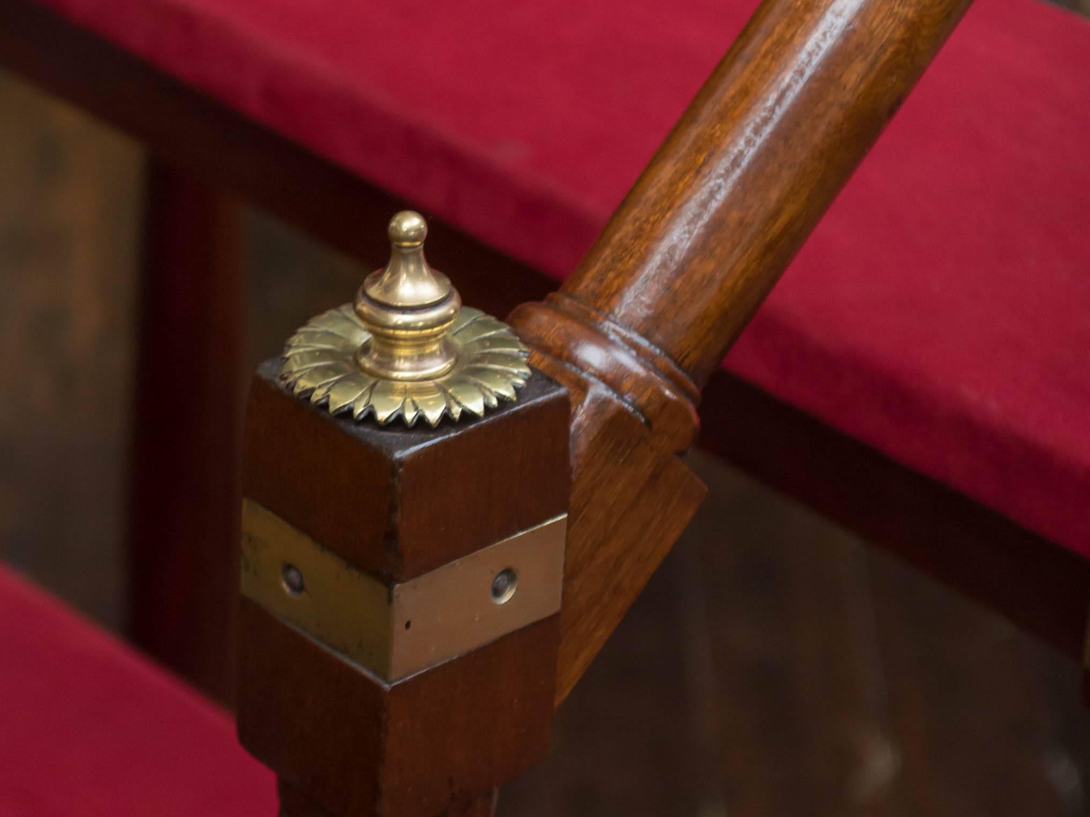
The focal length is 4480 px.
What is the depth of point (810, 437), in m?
1.06
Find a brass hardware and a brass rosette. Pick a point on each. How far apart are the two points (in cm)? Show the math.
Brass hardware: at (399, 608), depth: about 80.2 cm
Brass rosette: at (406, 346), depth: about 78.9 cm
Offset in the image plane: about 4.7 cm
Depth offset = 80.2 - 78.9 = 1.3 cm
Distance = sqrt(offset in the image plane^2 + depth offset^2) = sqrt(4.7^2 + 1.3^2) = 4.9 cm
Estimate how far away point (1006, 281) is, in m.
1.06
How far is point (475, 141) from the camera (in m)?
1.11
